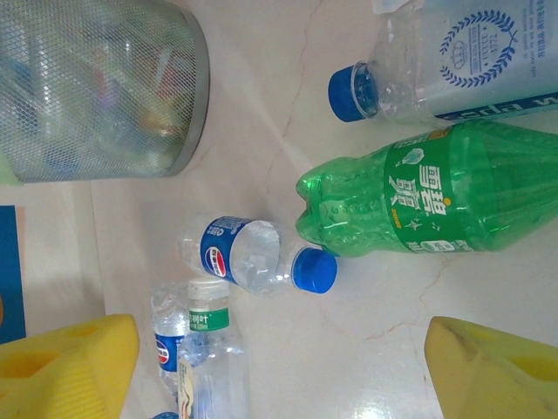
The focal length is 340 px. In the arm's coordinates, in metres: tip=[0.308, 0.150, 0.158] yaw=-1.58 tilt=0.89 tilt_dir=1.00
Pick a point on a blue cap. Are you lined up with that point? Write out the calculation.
Blue cap: pixel (315, 268)
Where the gripper would land, going straight down: (467, 263)
Error right in the image ≈ -0.084 m
Error up in the image ≈ -0.011 m
Image right, in the arm's axes = (cos(yaw), sin(yaw)) = (cos(-1.58), sin(-1.58)) = (-0.009, -1.000)
Image up, in the arm's axes = (-sin(yaw), cos(yaw)) = (1.000, -0.009)
Move = error right × image right + error up × image up = -0.084 × (-0.009, -1.000) + (-0.011) × (1.000, -0.009) = (-0.010, 0.084) m
New position = tip + move = (0.308, 0.150) + (-0.010, 0.084) = (0.298, 0.234) m
Length of the move = √((-0.010)² + 0.084²) = 0.085 m
Lined up (within 0.02 m)? 0.085 ≥ 0.02, so no
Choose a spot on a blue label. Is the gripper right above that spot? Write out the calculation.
Blue label: pixel (220, 235)
Where the gripper would land, going straight down: (467, 263)
Error right in the image ≈ -0.170 m
Error up in the image ≈ 0.005 m
Image right, in the arm's axes = (cos(yaw), sin(yaw)) = (cos(-1.58), sin(-1.58)) = (-0.009, -1.000)
Image up, in the arm's axes = (-sin(yaw), cos(yaw)) = (1.000, -0.009)
Move = error right × image right + error up × image up = -0.170 × (-0.009, -1.000) + 0.005 × (1.000, -0.009) = (0.007, 0.170) m
New position = tip + move = (0.308, 0.150) + (0.007, 0.170) = (0.315, 0.320) m
Length of the move = √(0.007² + 0.170²) = 0.170 m
Lined up (within 0.02 m)? 0.170 ≥ 0.02, so no
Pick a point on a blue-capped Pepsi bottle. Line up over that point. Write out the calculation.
Blue-capped Pepsi bottle: pixel (262, 257)
Where the gripper would land, going straight down: (467, 263)
Error right in the image ≈ -0.125 m
Error up in the image ≈ -0.007 m
Image right, in the arm's axes = (cos(yaw), sin(yaw)) = (cos(-1.58), sin(-1.58)) = (-0.009, -1.000)
Image up, in the arm's axes = (-sin(yaw), cos(yaw)) = (1.000, -0.009)
Move = error right × image right + error up × image up = -0.125 × (-0.009, -1.000) + (-0.007) × (1.000, -0.009) = (-0.006, 0.125) m
New position = tip + move = (0.308, 0.150) + (-0.006, 0.125) = (0.302, 0.275) m
Length of the move = √((-0.006)² + 0.125²) = 0.125 m
Lined up before moving (within 0.02 m)? 0.125 ≥ 0.02, so no
